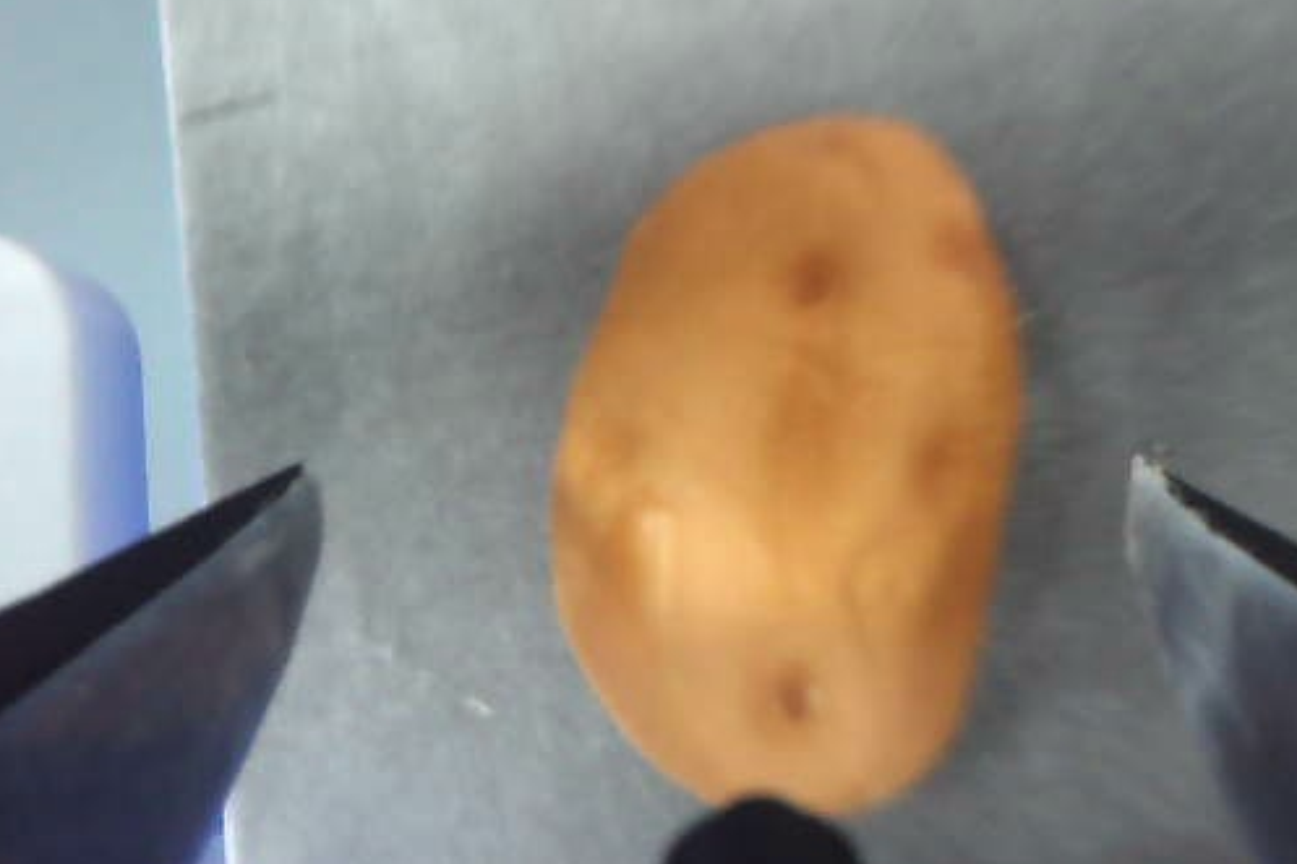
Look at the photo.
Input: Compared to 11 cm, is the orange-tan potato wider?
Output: no
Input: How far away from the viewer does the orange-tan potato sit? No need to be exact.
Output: ~14 cm
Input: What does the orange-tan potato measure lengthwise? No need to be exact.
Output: ~9 cm
